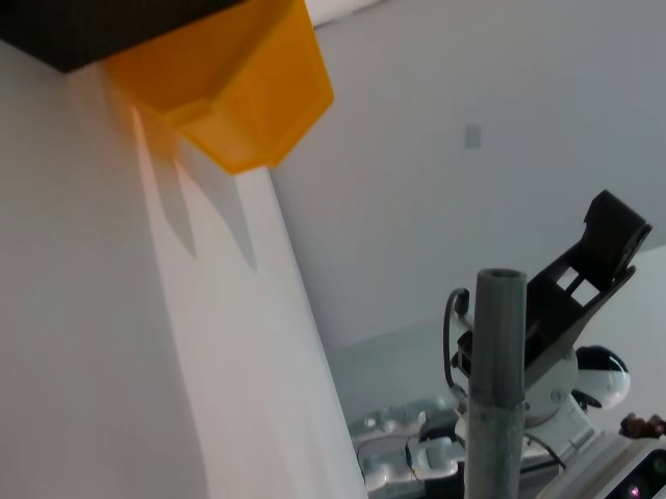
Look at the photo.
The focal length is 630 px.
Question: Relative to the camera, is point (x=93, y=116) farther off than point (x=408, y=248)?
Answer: no

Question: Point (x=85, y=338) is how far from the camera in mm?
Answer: 265

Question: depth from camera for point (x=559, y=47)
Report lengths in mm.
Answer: 776

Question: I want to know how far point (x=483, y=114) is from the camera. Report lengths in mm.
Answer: 786

